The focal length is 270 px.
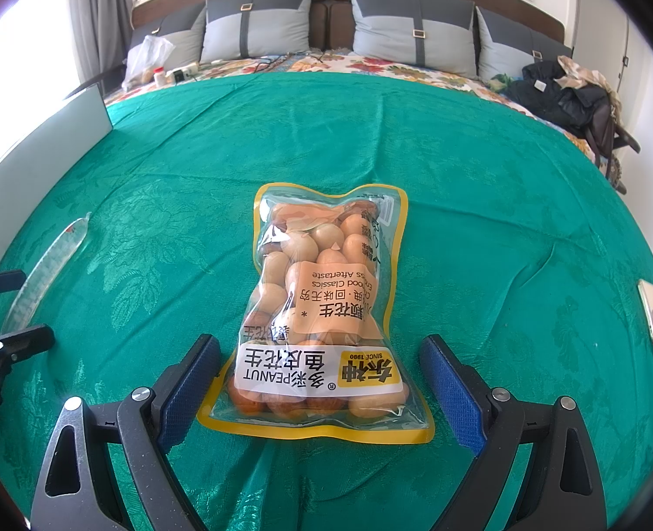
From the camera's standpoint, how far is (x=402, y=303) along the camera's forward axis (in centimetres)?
12.9

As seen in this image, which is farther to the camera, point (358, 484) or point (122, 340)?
point (122, 340)

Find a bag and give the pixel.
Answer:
(556, 94)

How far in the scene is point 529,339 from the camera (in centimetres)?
11.4

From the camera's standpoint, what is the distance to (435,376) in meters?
0.09

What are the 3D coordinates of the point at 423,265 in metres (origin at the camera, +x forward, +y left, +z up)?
(0.143, -0.054, 0.000)

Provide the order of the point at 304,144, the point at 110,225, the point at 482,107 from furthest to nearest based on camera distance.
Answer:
the point at 482,107, the point at 304,144, the point at 110,225

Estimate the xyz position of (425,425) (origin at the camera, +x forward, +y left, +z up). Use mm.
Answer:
(82, -37, -59)

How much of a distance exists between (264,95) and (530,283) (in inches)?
15.20

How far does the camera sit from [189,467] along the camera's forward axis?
0.258 ft

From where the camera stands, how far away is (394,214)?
146 millimetres

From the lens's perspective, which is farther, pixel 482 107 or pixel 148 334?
pixel 482 107

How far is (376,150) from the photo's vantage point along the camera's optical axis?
0.22 m

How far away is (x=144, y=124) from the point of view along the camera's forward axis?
302 millimetres

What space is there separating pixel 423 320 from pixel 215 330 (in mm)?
101

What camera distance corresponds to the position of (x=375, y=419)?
8.3 centimetres

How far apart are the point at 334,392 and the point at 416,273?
0.08 metres

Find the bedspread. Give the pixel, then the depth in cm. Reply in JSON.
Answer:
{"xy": [495, 172], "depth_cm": 21.0}

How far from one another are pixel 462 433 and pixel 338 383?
0.05 meters
